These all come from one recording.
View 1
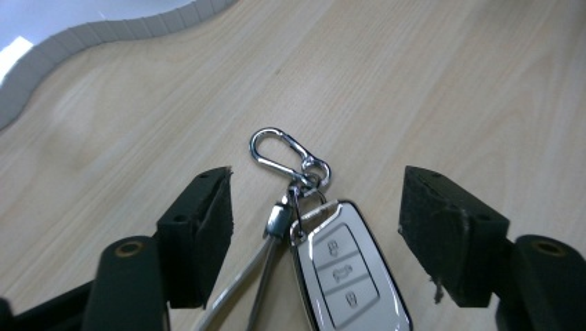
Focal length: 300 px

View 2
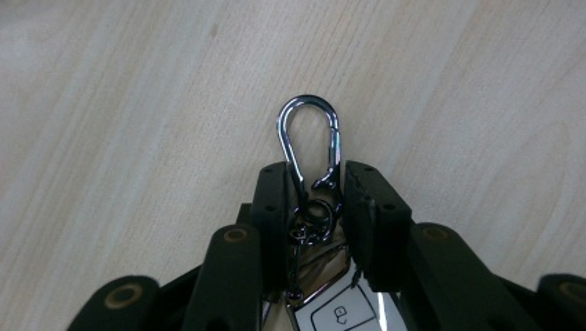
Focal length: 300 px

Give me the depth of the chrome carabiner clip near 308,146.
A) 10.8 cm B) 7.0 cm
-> A)
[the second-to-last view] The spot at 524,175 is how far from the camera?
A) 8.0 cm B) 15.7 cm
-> B)
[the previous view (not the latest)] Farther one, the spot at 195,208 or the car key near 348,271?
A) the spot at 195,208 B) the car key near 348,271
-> B)
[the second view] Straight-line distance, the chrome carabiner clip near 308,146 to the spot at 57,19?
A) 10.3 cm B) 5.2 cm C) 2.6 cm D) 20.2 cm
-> A)
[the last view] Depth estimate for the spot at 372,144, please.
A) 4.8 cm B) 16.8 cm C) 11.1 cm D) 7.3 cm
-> C)
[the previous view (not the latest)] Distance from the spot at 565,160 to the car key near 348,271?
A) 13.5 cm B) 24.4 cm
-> A)
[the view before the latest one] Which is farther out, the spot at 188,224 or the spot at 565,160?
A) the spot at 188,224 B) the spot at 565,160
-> B)
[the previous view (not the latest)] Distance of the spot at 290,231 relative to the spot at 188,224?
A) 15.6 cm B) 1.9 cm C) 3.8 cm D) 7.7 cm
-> D)
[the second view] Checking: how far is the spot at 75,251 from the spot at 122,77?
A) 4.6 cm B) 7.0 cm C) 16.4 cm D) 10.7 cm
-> B)
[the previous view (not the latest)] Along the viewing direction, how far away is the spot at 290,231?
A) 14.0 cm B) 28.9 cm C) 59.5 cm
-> A)
